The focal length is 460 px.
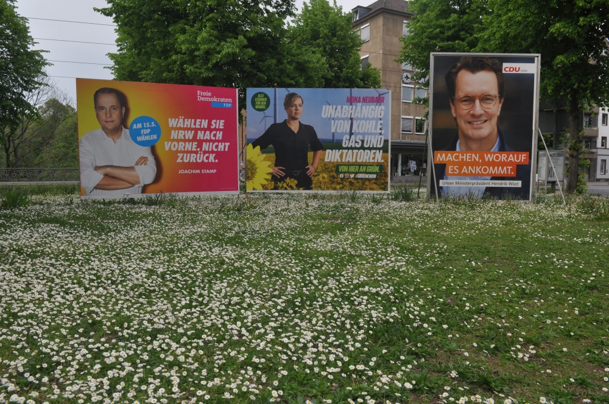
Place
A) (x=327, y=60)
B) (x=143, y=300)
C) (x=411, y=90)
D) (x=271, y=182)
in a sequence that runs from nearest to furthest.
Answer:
(x=143, y=300)
(x=271, y=182)
(x=327, y=60)
(x=411, y=90)

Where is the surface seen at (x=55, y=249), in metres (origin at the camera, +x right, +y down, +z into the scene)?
(-4.38, 0.83, 8.12)

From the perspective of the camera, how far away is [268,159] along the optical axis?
56.7 ft

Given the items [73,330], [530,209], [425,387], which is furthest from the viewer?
[530,209]

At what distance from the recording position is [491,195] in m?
16.4

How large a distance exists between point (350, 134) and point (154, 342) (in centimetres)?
1407

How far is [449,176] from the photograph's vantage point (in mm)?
16469

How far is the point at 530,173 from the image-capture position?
16359 mm

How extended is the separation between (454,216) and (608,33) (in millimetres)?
11734

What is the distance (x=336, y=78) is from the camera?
3662 cm

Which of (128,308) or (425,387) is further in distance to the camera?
(128,308)

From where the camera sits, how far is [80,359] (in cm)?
395

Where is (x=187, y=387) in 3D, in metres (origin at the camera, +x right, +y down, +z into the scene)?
(-0.92, 1.46, 3.63)

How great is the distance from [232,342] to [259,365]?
1.89 ft

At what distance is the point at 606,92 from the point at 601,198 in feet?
14.4

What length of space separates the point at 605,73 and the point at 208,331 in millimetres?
20556

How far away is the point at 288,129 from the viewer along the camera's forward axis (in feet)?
56.6

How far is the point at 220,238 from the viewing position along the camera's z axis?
9.84 m

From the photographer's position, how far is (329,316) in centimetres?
530

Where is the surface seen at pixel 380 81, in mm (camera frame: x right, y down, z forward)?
(6436, -10261, 39156)

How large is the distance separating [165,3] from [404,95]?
3610 centimetres

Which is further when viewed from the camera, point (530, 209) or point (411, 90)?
point (411, 90)

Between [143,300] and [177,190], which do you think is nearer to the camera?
[143,300]
